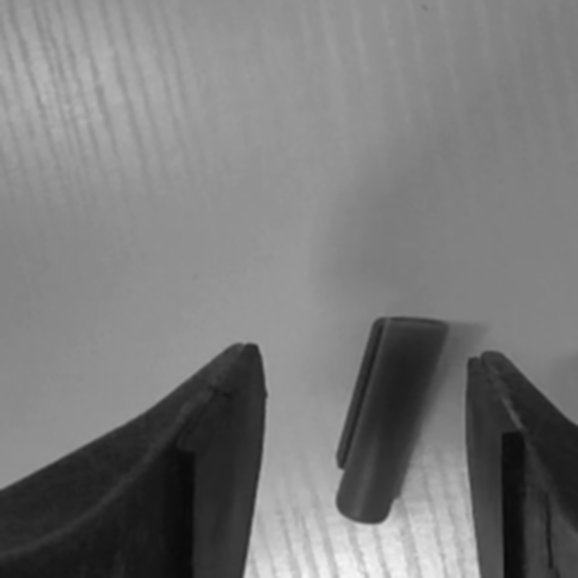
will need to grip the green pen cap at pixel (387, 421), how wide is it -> 14 mm
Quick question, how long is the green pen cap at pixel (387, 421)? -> 42 mm
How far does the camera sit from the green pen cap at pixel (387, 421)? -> 166 mm
